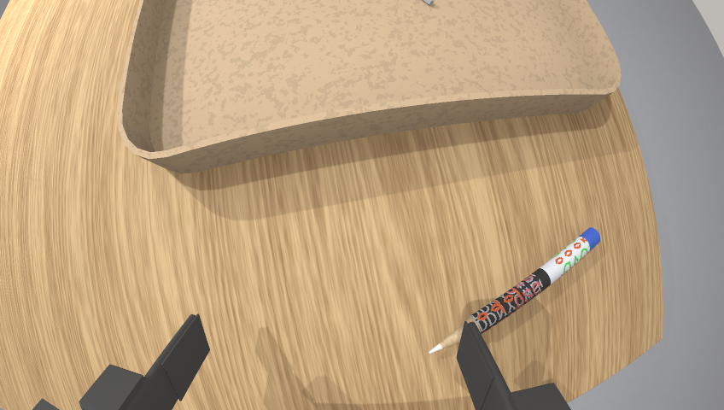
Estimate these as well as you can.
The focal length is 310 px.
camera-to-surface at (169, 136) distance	13 cm
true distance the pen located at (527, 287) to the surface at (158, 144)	19 cm
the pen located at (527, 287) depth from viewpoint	12 cm
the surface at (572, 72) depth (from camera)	14 cm
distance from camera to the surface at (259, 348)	12 cm
